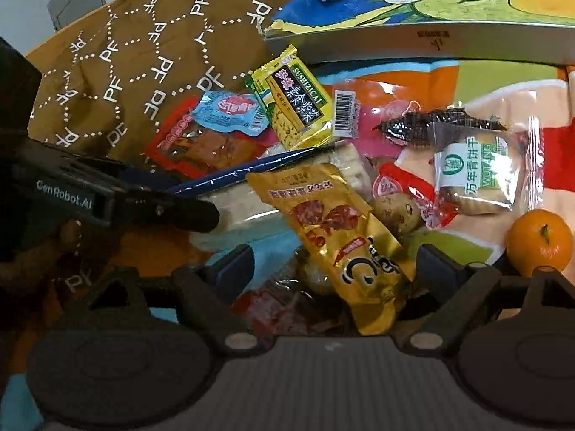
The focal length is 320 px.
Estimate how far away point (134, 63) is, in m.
0.334
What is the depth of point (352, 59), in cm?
26.5
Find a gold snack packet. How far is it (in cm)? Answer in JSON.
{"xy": [297, 105], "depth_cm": 24.6}
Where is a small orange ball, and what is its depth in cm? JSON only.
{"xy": [538, 239], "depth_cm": 12.5}
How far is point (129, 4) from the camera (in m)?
0.361
